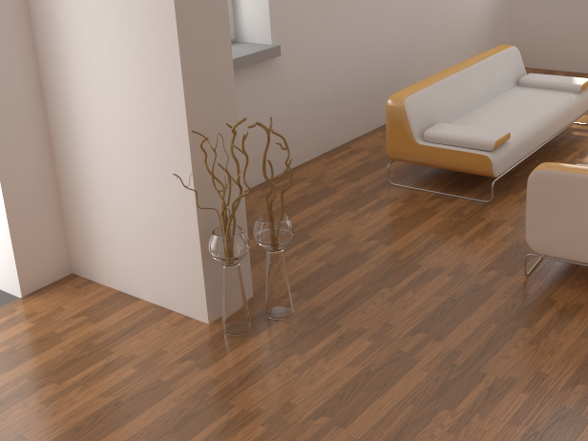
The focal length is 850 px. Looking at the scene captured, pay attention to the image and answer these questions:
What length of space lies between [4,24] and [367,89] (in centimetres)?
351

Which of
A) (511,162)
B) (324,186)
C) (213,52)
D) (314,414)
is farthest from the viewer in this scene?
(324,186)

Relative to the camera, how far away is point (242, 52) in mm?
5891

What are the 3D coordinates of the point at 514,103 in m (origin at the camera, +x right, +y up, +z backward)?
(1.72, 0.91, -6.53)

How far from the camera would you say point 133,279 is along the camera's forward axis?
4.70m

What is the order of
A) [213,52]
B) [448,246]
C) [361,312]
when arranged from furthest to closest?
[448,246]
[361,312]
[213,52]

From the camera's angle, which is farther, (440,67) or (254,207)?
(440,67)

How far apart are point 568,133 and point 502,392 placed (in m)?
3.81

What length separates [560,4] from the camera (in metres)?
8.66

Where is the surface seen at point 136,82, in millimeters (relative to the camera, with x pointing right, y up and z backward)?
(-768, 676, -4121)

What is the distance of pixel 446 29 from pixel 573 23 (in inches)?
62.3

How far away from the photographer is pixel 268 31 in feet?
19.8

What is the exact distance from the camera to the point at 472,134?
18.7 ft

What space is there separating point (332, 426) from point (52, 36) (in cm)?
247

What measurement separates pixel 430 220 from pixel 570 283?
3.73 ft

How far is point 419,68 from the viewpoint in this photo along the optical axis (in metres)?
7.78

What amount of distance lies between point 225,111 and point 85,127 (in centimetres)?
84

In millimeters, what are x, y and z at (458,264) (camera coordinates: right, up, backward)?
(942, -252, -4852)

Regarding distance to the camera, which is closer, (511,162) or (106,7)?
(106,7)

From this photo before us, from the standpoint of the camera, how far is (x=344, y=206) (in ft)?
18.9

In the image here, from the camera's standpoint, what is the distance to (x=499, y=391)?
3.71 metres

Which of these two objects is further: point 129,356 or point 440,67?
point 440,67

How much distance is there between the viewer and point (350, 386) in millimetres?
3822
